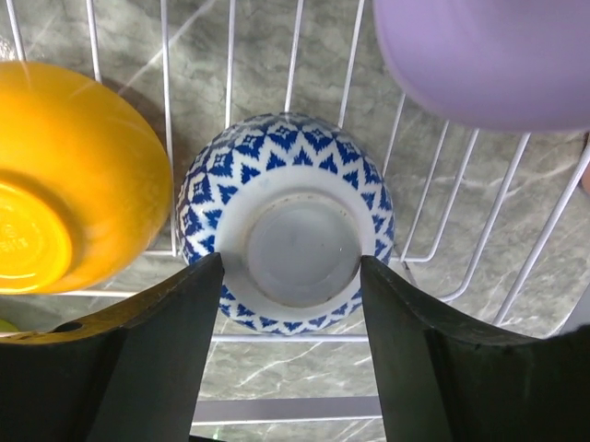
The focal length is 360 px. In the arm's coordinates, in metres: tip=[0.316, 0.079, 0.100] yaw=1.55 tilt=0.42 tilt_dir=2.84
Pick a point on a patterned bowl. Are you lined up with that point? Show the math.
Patterned bowl: at (283, 195)
Where the gripper would land: (289, 263)
Error right in the picture ≈ -0.002 m
Error up in the picture ≈ 0.029 m
Picture right, in the arm's axes = (cos(yaw), sin(yaw)) = (cos(1.55), sin(1.55)) = (0.021, 1.000)
Picture up, in the arm's axes = (-sin(yaw), cos(yaw)) = (-1.000, 0.021)
Move = error right · picture right + error up · picture up = -0.002 · (0.021, 1.000) + 0.029 · (-1.000, 0.021) = (-0.029, -0.001) m
Target = tip + move = (0.316, 0.079) + (-0.029, -0.001) = (0.287, 0.078) m
Length of the move = √((-0.029)² + (-0.001)²) = 0.029 m
Lined up (within 0.02 m)? 0.029 ≥ 0.02, so no
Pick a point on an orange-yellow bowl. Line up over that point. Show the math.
Orange-yellow bowl: at (87, 177)
Where the gripper would land: (289, 263)
Error right in the picture ≈ -0.078 m
Error up in the picture ≈ 0.035 m
Picture right, in the arm's axes = (cos(yaw), sin(yaw)) = (cos(1.55), sin(1.55)) = (0.021, 1.000)
Picture up, in the arm's axes = (-sin(yaw), cos(yaw)) = (-1.000, 0.021)
Move = error right · picture right + error up · picture up = -0.078 · (0.021, 1.000) + 0.035 · (-1.000, 0.021) = (-0.037, -0.077) m
Target = tip + move = (0.316, 0.079) + (-0.037, -0.077) = (0.279, 0.002) m
Length of the move = √((-0.037)² + (-0.077)²) = 0.085 m
Lined up before the move (within 0.02 m)? 0.085 ≥ 0.02, so no
